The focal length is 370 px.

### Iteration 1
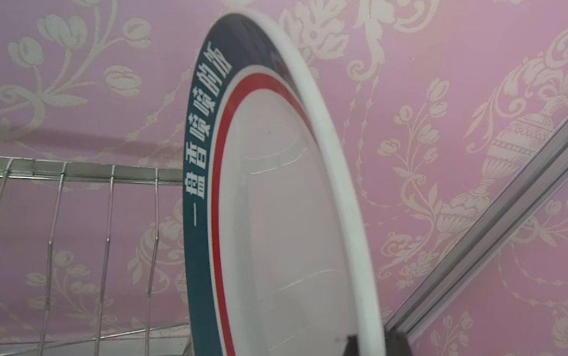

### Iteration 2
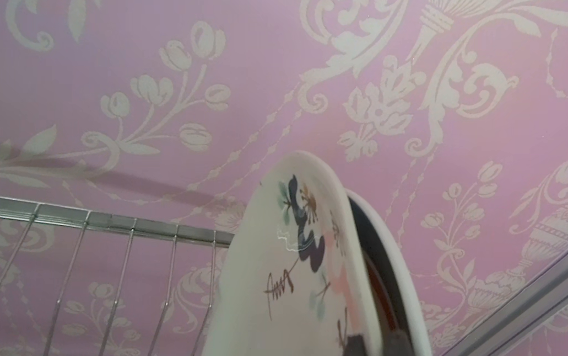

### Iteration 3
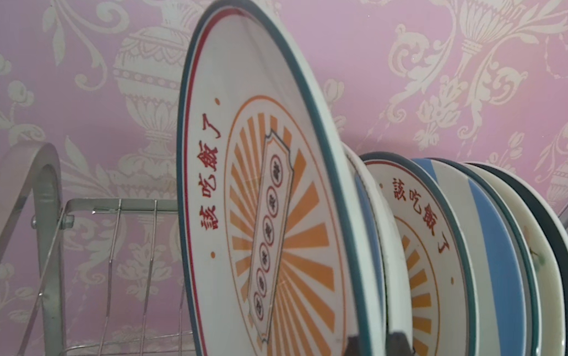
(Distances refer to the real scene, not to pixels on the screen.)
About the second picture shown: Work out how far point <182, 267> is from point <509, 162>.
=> Measured point to point, point <182, 267> and point <509, 162> are 33.2 cm apart.
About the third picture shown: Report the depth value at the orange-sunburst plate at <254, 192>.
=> The camera is separated from the orange-sunburst plate at <254, 192> by 16.9 cm.
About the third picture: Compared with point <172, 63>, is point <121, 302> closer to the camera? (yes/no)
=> no
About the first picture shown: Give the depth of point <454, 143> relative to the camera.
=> Point <454, 143> lies at roughly 37.3 cm from the camera.
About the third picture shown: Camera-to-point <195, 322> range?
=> Point <195, 322> lies at roughly 22.0 cm from the camera.
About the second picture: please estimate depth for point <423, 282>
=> Point <423, 282> lies at roughly 43.1 cm from the camera.
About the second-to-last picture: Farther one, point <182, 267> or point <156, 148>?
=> Comparing point <182, 267> with point <156, 148>, the object at greater depth is point <182, 267>.
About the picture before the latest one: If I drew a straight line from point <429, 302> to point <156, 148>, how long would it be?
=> Straight-line distance, point <429, 302> to point <156, 148>: 35.7 cm.
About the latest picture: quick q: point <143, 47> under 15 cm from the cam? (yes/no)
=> no
